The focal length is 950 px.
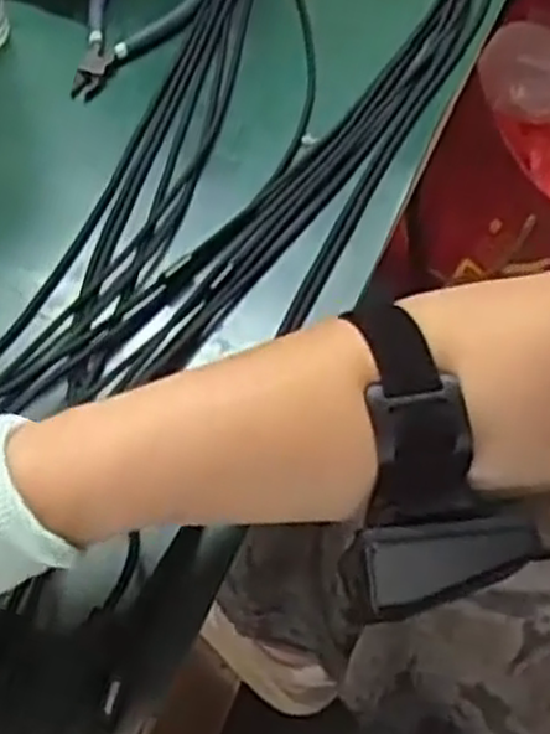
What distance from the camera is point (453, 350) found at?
1.161 feet

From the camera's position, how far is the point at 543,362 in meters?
0.353

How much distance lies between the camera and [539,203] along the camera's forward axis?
2.348ft

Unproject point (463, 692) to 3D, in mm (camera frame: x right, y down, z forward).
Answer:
(81, 140, 418)

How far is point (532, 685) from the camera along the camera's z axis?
15.49 inches

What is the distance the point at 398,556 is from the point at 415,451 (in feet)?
0.123

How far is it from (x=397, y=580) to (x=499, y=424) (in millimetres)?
68

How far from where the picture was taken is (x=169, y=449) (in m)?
0.335

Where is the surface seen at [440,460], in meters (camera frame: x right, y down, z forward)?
(0.060, 0.034, 0.349)

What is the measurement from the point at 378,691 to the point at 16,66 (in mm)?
435

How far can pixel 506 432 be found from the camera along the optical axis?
1.154 ft

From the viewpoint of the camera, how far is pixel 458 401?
347mm

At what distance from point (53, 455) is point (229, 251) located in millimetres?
194

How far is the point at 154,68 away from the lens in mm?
576

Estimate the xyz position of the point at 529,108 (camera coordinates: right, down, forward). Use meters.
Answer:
(0.229, -0.233, 0.855)

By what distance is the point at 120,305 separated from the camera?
46.0 centimetres
